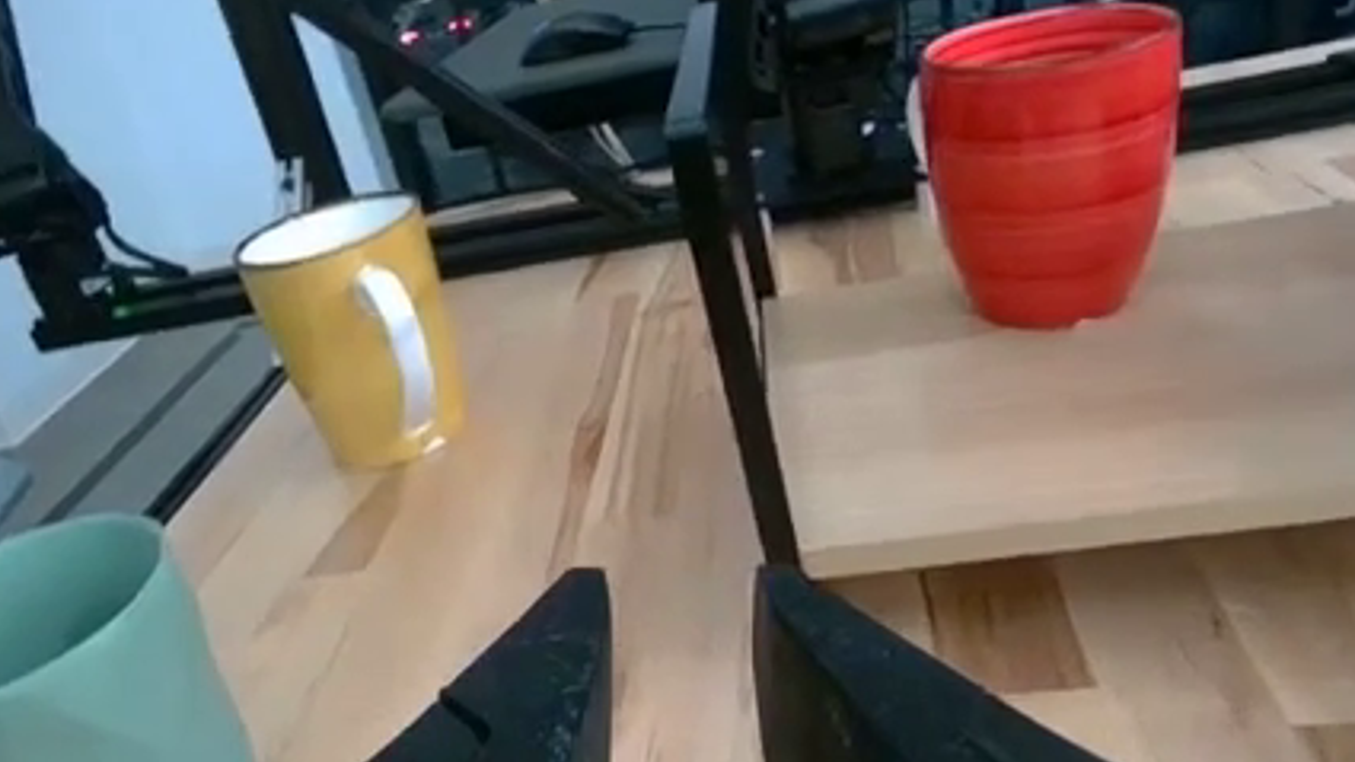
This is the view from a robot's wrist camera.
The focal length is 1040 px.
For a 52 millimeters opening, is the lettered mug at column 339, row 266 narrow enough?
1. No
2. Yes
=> 1. No
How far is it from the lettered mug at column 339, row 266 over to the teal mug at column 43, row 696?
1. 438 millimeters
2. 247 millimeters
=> 2. 247 millimeters
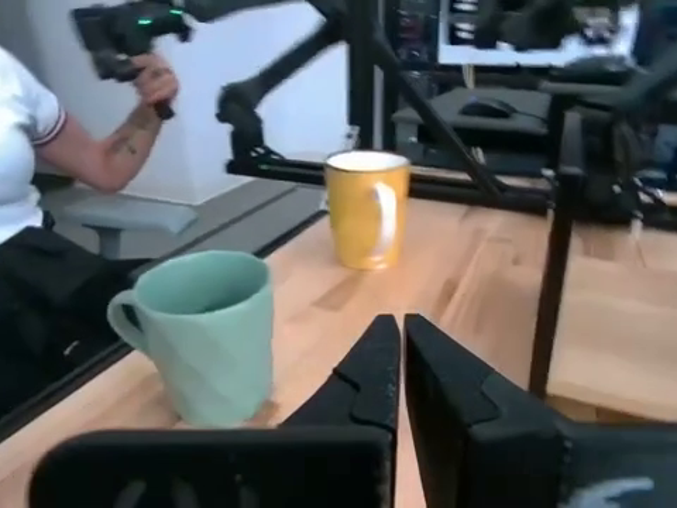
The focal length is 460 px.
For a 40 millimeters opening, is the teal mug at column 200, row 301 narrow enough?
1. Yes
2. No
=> 2. No
